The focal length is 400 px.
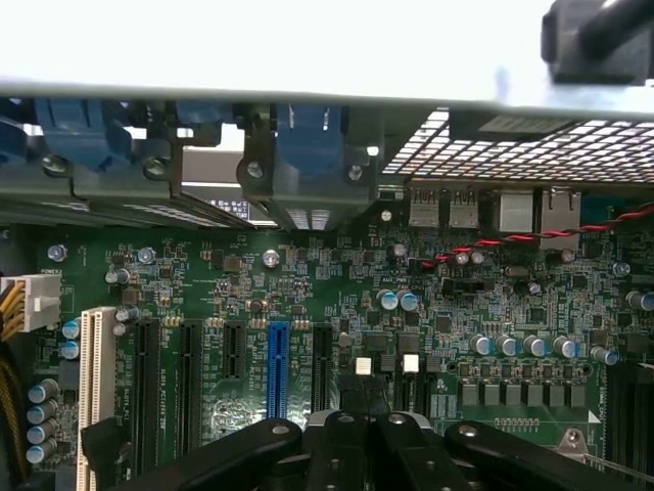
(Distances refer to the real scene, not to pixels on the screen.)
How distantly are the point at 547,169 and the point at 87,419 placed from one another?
0.687ft

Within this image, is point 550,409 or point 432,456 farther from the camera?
point 550,409

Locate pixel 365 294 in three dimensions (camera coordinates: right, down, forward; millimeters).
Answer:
(19, 21, 192)

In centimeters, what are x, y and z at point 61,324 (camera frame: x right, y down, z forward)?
(-12.5, 3.5, 18.8)

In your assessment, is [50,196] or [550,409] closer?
[50,196]

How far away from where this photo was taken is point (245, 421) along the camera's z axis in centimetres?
19.0

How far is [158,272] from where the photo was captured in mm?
190

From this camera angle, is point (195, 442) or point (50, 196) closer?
point (50, 196)

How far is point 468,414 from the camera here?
19.2 centimetres

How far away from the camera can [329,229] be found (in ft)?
0.60

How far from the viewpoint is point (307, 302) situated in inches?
7.53

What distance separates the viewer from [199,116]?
0.08m

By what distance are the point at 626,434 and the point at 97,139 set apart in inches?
9.78

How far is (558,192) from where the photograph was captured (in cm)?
16.6

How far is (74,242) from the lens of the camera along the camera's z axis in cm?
18.8

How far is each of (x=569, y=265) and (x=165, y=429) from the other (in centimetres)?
21.0

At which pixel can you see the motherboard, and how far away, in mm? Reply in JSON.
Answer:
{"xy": [307, 297], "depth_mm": 191}

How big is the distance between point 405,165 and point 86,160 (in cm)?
10.0
